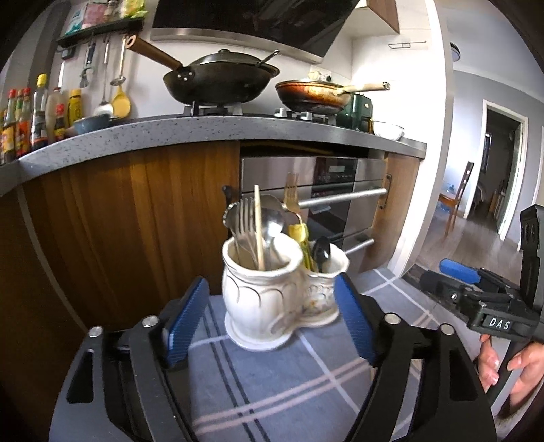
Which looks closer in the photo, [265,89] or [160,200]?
[160,200]

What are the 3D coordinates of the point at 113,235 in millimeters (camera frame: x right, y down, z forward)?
(-307, 21, 319)

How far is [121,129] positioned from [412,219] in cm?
133.2

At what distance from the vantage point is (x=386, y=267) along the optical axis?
1.222 metres

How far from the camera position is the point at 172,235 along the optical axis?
39.4 cm

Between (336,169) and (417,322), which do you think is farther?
(336,169)

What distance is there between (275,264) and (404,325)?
18.7 cm

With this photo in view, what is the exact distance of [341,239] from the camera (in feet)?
2.421

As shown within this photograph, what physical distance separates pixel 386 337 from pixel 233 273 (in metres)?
0.165

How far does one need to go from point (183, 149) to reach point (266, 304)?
0.976 ft

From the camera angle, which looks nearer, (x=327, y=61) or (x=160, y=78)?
(x=160, y=78)

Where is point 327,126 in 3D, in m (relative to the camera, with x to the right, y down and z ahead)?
(0.134, -0.236, 0.453)

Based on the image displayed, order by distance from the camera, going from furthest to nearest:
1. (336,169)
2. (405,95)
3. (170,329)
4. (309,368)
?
(405,95) → (336,169) → (309,368) → (170,329)

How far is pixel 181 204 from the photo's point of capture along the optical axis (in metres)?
0.380

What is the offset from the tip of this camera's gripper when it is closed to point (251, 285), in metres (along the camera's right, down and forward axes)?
(-0.020, 0.026, 0.072)

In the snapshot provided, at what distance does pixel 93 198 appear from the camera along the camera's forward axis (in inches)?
10.66

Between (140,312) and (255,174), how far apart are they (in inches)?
17.21

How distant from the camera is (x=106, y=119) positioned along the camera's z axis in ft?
1.349

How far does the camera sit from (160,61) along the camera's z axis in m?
0.318

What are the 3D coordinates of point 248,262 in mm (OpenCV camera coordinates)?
(-29, 45, 245)

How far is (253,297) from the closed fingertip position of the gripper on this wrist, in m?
0.086

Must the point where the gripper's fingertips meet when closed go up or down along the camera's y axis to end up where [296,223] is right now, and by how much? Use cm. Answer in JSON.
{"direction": "up", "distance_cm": 3.7}

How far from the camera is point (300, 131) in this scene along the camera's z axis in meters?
0.421

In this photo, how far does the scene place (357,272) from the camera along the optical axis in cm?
93.7

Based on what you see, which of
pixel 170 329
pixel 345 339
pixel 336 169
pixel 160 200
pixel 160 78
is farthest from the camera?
pixel 160 78

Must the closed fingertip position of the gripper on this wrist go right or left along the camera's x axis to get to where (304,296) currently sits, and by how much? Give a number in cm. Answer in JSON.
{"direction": "right", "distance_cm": 3.9}

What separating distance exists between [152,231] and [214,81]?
413 millimetres
